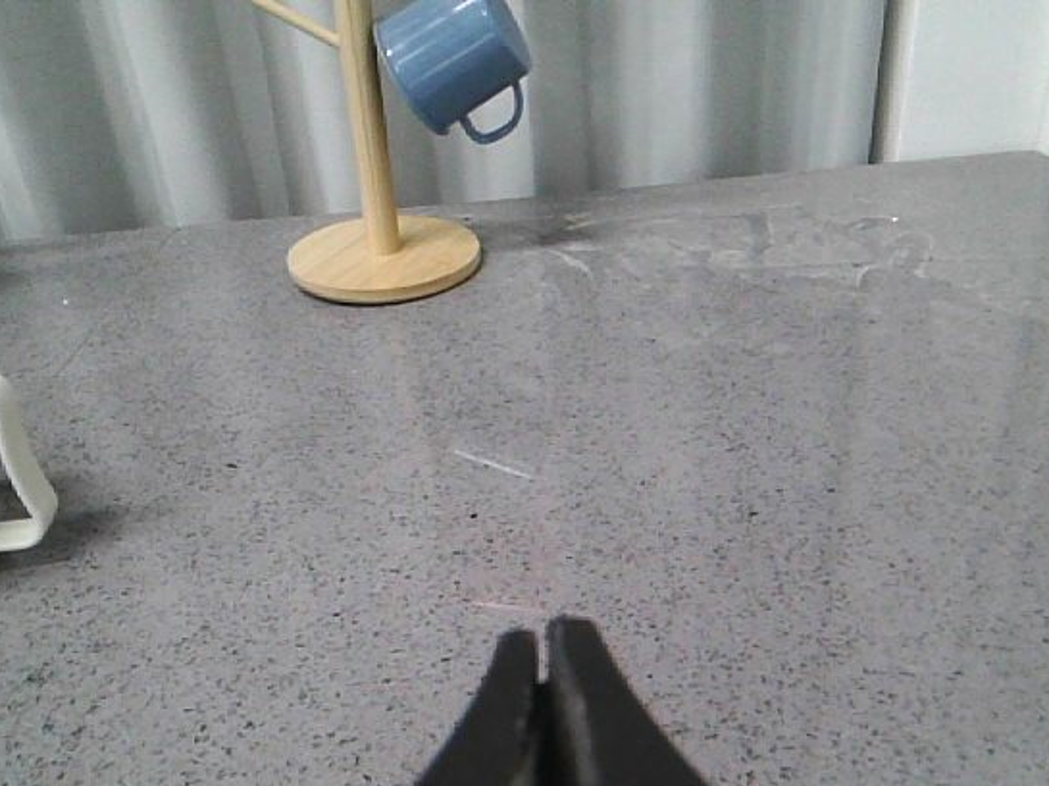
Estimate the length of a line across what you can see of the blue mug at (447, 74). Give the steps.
Actual span: about 7.8 cm
Edges: (405, 96), (522, 37)
Apparent span = sqrt((522 - 405)^2 + (96 - 37)^2) = 131 px
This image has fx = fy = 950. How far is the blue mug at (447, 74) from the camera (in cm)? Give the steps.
Depth = focal length * actual span / apparent span = 950 * 7.8 / 131 = 56.6 cm
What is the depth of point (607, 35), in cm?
70.7
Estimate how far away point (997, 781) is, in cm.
27.0
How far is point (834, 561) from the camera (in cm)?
35.4
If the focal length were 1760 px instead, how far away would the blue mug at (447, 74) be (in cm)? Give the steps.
Depth = focal length * actual span / apparent span = 1760 * 7.8 / 131 = 104.8 cm
